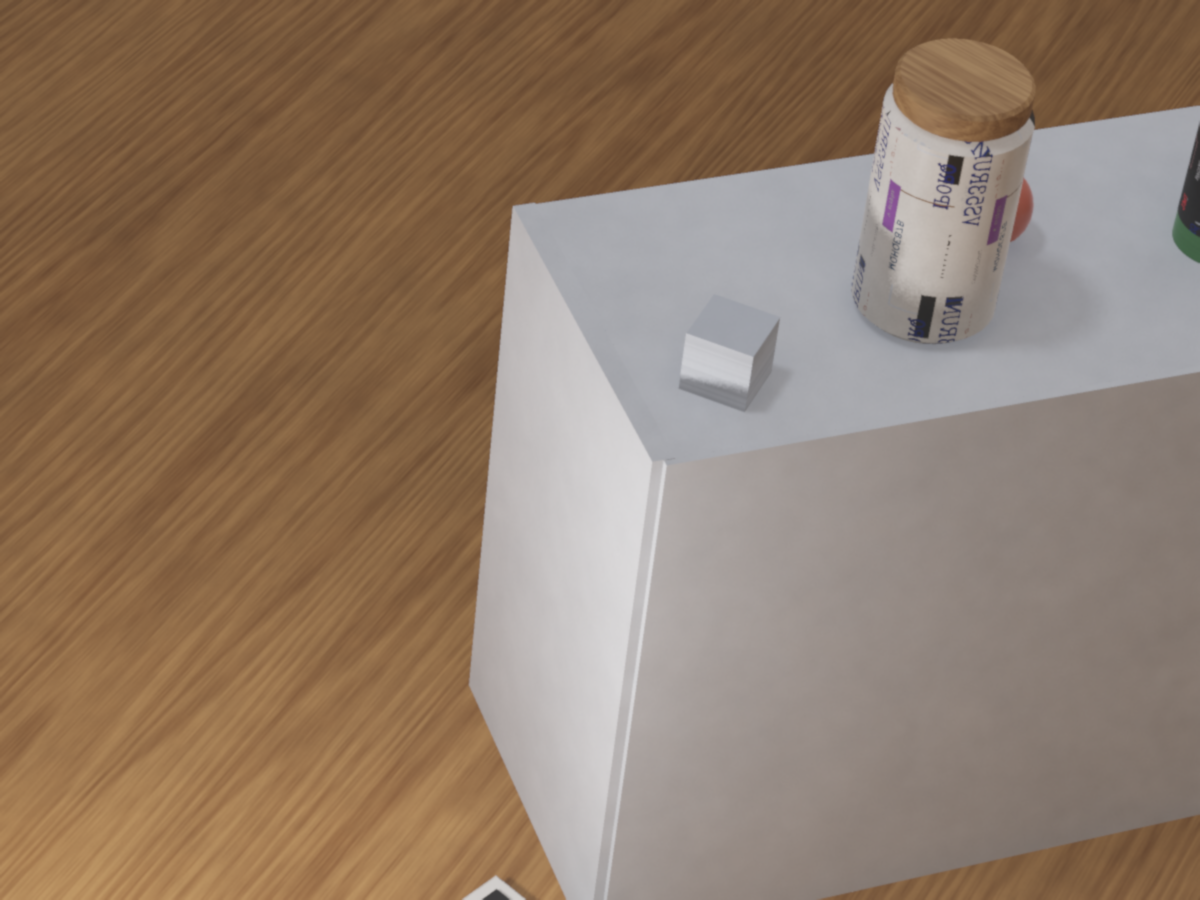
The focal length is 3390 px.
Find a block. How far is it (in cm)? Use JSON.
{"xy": [729, 352], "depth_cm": 158.3}
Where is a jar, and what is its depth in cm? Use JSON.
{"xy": [944, 191], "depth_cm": 158.4}
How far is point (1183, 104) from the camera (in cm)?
243.2
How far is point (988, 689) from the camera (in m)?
1.763
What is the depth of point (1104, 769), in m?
1.845
